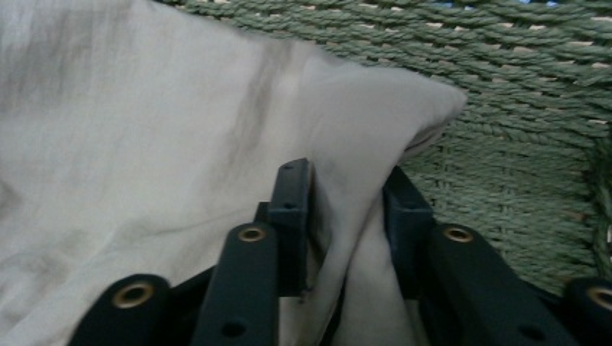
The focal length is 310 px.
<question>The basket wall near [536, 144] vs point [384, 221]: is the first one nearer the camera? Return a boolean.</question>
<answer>False</answer>
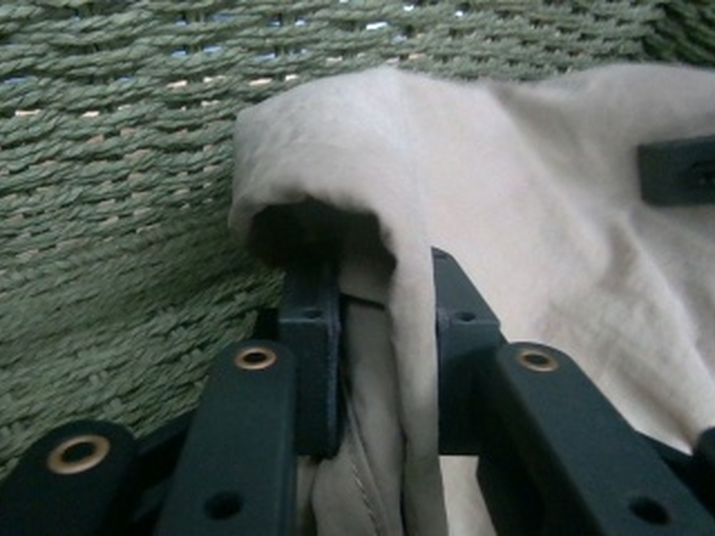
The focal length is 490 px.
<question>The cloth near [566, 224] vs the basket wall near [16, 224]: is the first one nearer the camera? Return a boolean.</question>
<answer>False</answer>
